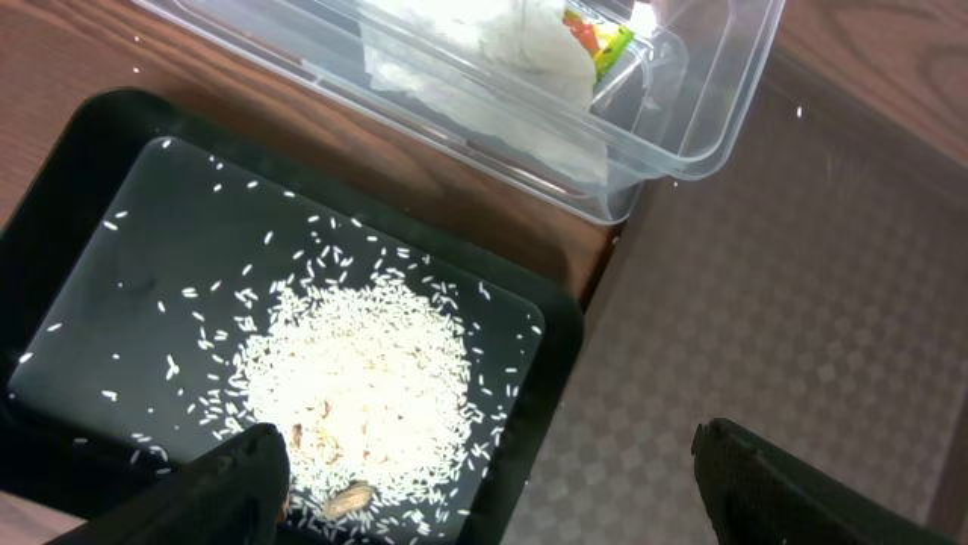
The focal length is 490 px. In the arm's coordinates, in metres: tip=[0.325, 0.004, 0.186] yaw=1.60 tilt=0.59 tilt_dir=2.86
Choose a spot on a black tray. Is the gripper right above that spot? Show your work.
Black tray: at (91, 197)
Going straight down, the gripper lands at: (419, 366)
Offset right in the image ≈ -0.171 m
Offset up in the image ≈ 0.089 m
Image right, in the arm's axes = (cos(yaw), sin(yaw)) = (cos(1.60), sin(1.60)) = (-0.029, 1.000)
Image up, in the arm's axes = (-sin(yaw), cos(yaw)) = (-1.000, -0.029)
Move = offset right · image right + offset up · image up = -0.171 · (-0.029, 1.000) + 0.089 · (-1.000, -0.029) = (-0.084, -0.174) m
Goal = tip + move = (0.325, 0.004) + (-0.084, -0.174) = (0.241, -0.170) m
Distance to move = √((-0.084)² + (-0.174)²) = 0.193 m
Lined up (within 0.02 m)? 0.193 ≥ 0.02, so no
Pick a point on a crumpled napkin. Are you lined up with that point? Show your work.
Crumpled napkin: at (484, 44)
Going straight down, the gripper lands at: (419, 366)
Offset right in the image ≈ 0.029 m
Offset up in the image ≈ 0.176 m
Image right, in the arm's axes = (cos(yaw), sin(yaw)) = (cos(1.60), sin(1.60)) = (-0.029, 1.000)
Image up, in the arm's axes = (-sin(yaw), cos(yaw)) = (-1.000, -0.029)
Move = offset right · image right + offset up · image up = 0.029 · (-0.029, 1.000) + 0.176 · (-1.000, -0.029) = (-0.177, 0.024) m
Goal = tip + move = (0.325, 0.004) + (-0.177, 0.024) = (0.148, 0.028) m
Distance to move = √((-0.177)² + 0.024²) = 0.179 m
Lined up (within 0.02 m)? 0.179 ≥ 0.02, so no
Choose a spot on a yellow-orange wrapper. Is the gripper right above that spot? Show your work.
Yellow-orange wrapper: at (596, 37)
Going straight down, the gripper lands at: (419, 366)
Offset right in the image ≈ 0.101 m
Offset up in the image ≈ 0.198 m
Image right, in the arm's axes = (cos(yaw), sin(yaw)) = (cos(1.60), sin(1.60)) = (-0.029, 1.000)
Image up, in the arm's axes = (-sin(yaw), cos(yaw)) = (-1.000, -0.029)
Move = offset right · image right + offset up · image up = 0.101 · (-0.029, 1.000) + 0.198 · (-1.000, -0.029) = (-0.201, 0.095) m
Goal = tip + move = (0.325, 0.004) + (-0.201, 0.095) = (0.124, 0.099) m
Distance to move = √((-0.201)² + 0.095²) = 0.222 m
Lined up (within 0.02 m)? 0.222 ≥ 0.02, so no
